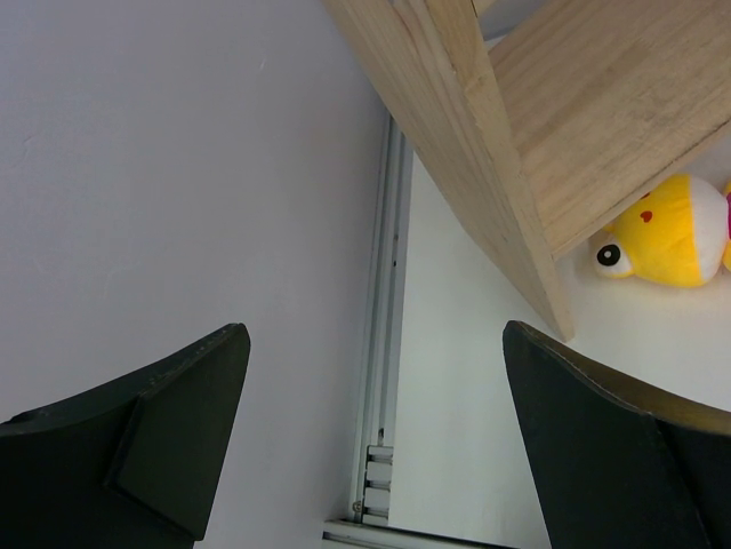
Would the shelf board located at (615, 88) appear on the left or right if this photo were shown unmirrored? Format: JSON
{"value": "right"}
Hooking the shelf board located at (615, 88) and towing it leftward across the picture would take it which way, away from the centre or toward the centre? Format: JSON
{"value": "toward the centre"}
